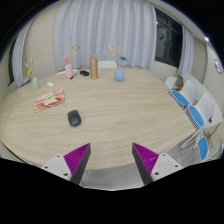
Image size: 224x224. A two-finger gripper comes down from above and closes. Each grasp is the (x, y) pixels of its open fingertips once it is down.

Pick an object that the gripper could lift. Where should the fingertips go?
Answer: [[66, 121], [81, 116]]

